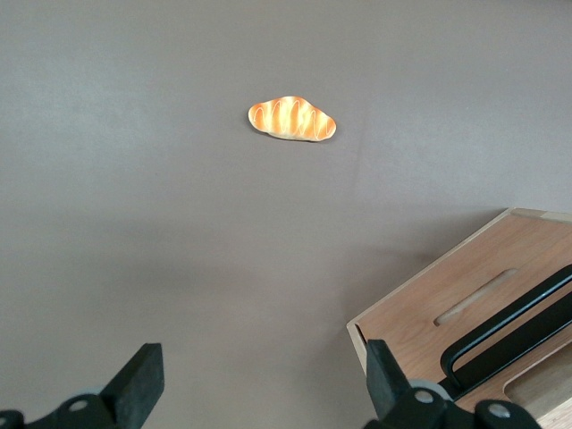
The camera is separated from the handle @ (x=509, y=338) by 0.320 metres.
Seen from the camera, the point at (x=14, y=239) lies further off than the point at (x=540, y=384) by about 0.277 metres.
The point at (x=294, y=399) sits 0.592 metres from the camera.
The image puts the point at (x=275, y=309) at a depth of 0.575 metres.
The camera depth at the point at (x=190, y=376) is 0.588 metres.
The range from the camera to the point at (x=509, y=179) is 0.552 metres.
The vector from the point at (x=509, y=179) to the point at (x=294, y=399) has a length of 0.509 metres.
